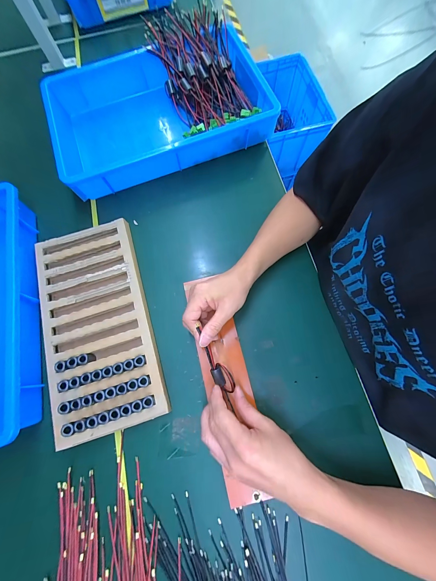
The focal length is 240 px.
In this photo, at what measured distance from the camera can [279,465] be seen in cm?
26.6

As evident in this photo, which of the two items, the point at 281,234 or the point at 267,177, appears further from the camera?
the point at 267,177

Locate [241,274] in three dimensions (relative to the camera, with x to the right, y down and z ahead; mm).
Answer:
(36, -24, 371)

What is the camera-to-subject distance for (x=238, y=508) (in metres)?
0.343

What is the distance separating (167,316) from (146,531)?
12.03 inches

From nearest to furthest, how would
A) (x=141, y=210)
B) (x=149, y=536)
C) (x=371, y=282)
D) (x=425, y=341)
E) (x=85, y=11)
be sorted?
(x=425, y=341), (x=371, y=282), (x=149, y=536), (x=141, y=210), (x=85, y=11)

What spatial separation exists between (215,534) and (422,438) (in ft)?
0.998

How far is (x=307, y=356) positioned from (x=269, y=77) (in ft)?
3.689

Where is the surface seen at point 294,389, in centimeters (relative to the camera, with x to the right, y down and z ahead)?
(12.3, 16.0, 39.2)

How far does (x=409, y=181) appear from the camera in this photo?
0.739ft

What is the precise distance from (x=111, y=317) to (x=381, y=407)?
0.461 meters

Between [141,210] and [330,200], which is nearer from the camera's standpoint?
[330,200]

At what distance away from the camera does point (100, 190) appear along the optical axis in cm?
47.7

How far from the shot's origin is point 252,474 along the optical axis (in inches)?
10.46

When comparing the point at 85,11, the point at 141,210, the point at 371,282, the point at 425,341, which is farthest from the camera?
the point at 85,11

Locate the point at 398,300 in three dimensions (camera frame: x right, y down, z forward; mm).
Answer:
(189, 10, 254)

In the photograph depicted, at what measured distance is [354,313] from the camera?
1.151ft

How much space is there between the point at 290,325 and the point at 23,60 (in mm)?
879

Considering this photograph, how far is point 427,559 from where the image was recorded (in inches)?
9.87

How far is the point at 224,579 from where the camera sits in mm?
319

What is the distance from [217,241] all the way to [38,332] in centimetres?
35.8

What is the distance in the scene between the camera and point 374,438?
361 mm

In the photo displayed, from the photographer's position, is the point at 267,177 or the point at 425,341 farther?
the point at 267,177
